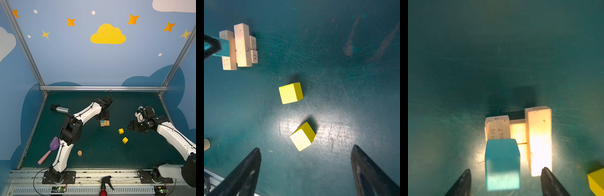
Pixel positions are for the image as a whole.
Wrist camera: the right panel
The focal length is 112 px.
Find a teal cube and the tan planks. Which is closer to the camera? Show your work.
Teal cube: pixel (502, 163), depth ≈ 9.2 cm
Tan planks: pixel (538, 137), depth ≈ 11.9 cm
Compare the depths: 9.2 < 11.9
Closer to the camera: teal cube
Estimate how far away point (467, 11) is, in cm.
11.3
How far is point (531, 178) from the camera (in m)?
0.16
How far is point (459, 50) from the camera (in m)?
0.12
